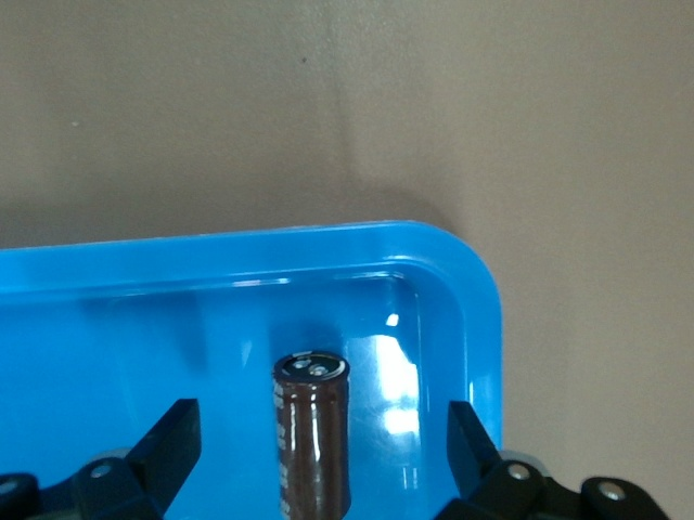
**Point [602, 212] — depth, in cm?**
17.1 centimeters.

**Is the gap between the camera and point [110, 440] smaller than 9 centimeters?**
No.

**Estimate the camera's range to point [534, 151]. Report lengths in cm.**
16.5 centimeters.

